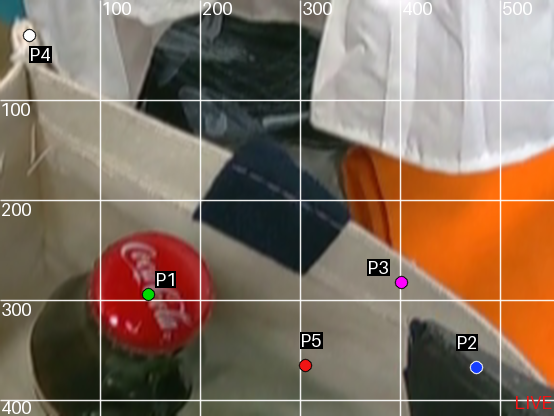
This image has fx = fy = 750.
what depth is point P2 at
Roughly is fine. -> 12 cm.
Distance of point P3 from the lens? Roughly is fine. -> 21 cm.
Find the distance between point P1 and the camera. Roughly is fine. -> 16 cm.
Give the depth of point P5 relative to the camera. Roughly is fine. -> 29 cm.
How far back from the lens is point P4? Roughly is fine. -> 19 cm.
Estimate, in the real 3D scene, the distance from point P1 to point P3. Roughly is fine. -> 8 cm.
